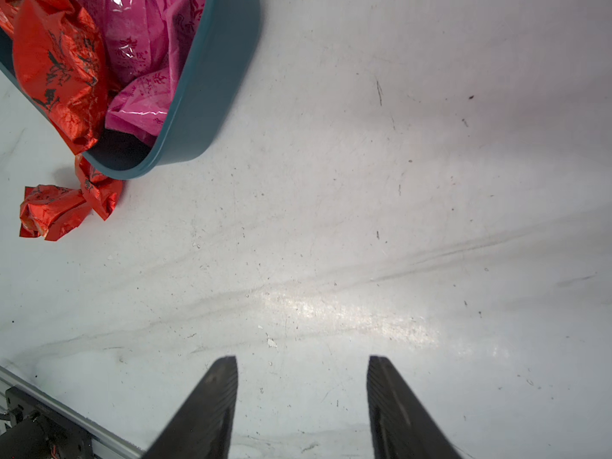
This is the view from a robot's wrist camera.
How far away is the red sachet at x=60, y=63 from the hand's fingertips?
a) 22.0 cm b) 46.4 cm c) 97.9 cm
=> a)
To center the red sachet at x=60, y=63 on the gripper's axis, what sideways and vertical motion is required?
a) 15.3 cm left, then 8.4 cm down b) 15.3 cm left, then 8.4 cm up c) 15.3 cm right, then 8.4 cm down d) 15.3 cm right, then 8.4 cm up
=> b)
